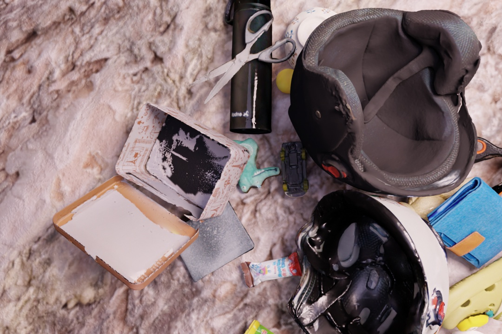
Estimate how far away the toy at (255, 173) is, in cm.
70.7
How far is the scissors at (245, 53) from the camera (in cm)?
65.5
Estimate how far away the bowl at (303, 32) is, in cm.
68.6
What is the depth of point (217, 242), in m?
0.708
